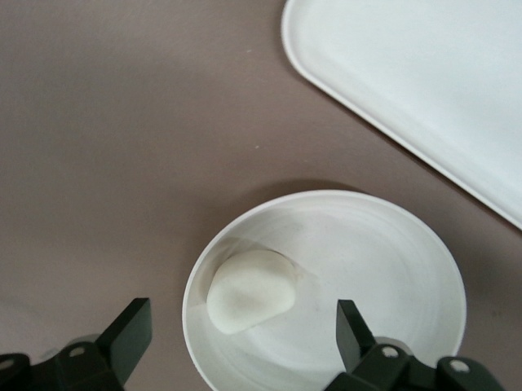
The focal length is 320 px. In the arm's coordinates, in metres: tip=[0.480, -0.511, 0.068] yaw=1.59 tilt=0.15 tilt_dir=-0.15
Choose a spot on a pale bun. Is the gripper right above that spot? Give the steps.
Pale bun: at (250, 289)
Spot straight below the gripper: (249, 276)
Gap right in the picture ≈ 0.001 m
Gap up in the picture ≈ -0.008 m
Picture right, in the arm's axes = (cos(yaw), sin(yaw)) = (cos(1.59), sin(1.59)) = (-0.019, 1.000)
Picture up, in the arm's axes = (-sin(yaw), cos(yaw)) = (-1.000, -0.019)
Move = gap right × picture right + gap up × picture up = 0.001 × (-0.019, 1.000) + (-0.008) × (-1.000, -0.019) = (0.008, 0.001) m
Goal = tip + move = (0.480, -0.511) + (0.008, 0.001) = (0.488, -0.510) m
Length of the move = √(0.008² + 0.001²) = 0.008 m
Lined up (within 0.02 m)? 0.008 < 0.02, so yes
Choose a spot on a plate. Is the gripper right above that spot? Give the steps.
Plate: at (391, 278)
Spot straight below the gripper: (249, 276)
Gap right in the picture ≈ 0.103 m
Gap up in the picture ≈ -0.014 m
Picture right, in the arm's axes = (cos(yaw), sin(yaw)) = (cos(1.59), sin(1.59)) = (-0.019, 1.000)
Picture up, in the arm's axes = (-sin(yaw), cos(yaw)) = (-1.000, -0.019)
Move = gap right × picture right + gap up × picture up = 0.103 × (-0.019, 1.000) + (-0.014) × (-1.000, -0.019) = (0.012, 0.103) m
Goal = tip + move = (0.480, -0.511) + (0.012, 0.103) = (0.492, -0.408) m
Length of the move = √(0.012² + 0.103²) = 0.104 m
Lined up (within 0.02 m)? 0.104 ≥ 0.02, so no
